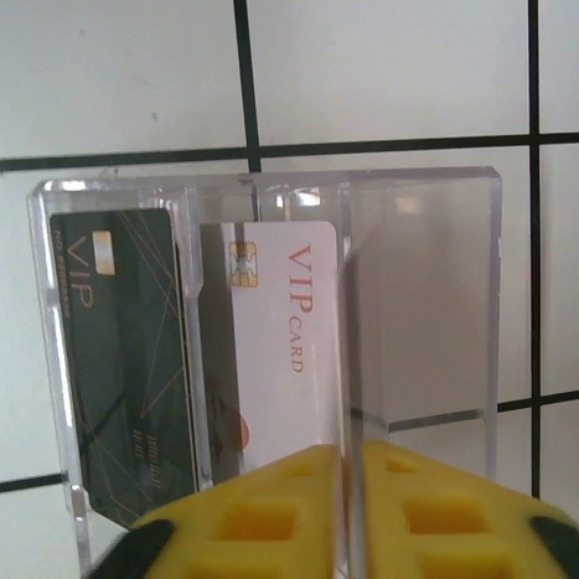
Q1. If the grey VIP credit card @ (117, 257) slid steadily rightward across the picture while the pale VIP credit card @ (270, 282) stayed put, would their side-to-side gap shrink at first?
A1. yes

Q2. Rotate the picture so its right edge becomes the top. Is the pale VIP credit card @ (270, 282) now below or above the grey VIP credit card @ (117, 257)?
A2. above

